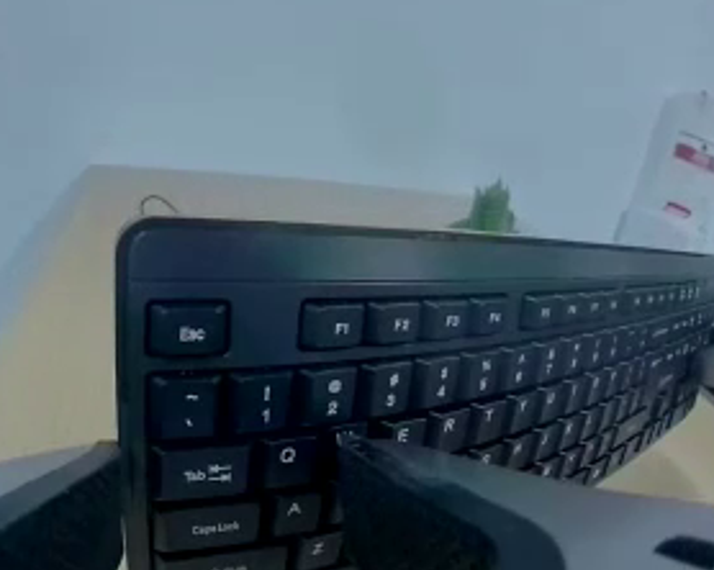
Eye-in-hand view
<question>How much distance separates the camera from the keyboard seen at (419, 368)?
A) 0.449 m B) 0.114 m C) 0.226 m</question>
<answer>B)</answer>
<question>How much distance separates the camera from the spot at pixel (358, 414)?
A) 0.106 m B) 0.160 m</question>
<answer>A)</answer>
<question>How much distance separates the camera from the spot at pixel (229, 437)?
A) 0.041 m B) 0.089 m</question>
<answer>B)</answer>
